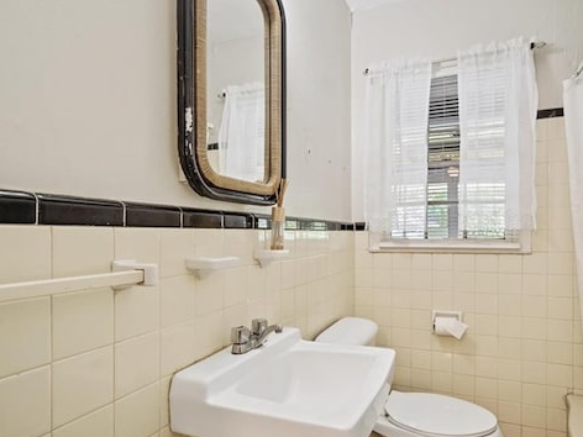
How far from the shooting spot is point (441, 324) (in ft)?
6.22

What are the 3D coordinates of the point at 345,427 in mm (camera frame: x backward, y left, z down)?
(-705, -107, 408)

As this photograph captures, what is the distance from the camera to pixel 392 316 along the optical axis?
6.81 feet

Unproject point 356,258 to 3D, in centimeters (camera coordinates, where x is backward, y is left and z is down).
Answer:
(-218, -40, 24)

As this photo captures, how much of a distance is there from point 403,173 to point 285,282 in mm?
1020

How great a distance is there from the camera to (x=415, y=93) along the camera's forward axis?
2.00 meters

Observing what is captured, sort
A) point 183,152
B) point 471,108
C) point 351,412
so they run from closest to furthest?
point 351,412 → point 183,152 → point 471,108

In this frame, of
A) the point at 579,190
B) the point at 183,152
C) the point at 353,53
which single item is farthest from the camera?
the point at 353,53

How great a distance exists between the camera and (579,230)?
5.04 feet

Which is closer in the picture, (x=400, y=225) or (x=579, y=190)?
(x=579, y=190)

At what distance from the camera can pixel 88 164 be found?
29.1 inches

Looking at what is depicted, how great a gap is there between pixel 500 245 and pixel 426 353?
0.72m

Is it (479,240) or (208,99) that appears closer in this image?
(208,99)

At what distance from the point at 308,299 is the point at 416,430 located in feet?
2.22

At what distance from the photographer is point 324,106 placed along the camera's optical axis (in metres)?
1.85

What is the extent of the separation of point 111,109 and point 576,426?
2.02 metres

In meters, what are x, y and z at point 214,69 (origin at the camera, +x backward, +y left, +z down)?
(-1.05, 0.21, -0.41)

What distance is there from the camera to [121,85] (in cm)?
81

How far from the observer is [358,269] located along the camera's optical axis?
217 centimetres

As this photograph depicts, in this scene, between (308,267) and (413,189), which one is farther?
(413,189)

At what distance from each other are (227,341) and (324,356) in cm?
30

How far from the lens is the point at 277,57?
135 cm

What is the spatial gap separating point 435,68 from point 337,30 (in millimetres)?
586
